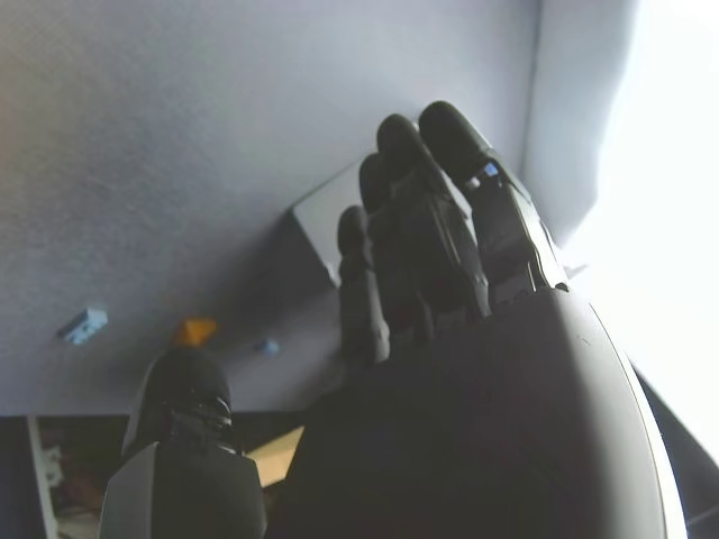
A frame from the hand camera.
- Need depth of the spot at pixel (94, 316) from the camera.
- I'd say 289 millimetres.
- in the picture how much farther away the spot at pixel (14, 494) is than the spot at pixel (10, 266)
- 256 millimetres, approximately.
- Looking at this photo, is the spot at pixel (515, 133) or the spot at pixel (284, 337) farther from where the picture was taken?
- It would be the spot at pixel (284, 337).
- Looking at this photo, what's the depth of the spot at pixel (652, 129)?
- Its depth is about 271 millimetres.
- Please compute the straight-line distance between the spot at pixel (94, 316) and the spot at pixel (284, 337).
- approx 247 millimetres
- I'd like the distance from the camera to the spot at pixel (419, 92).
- Close to 286 millimetres.
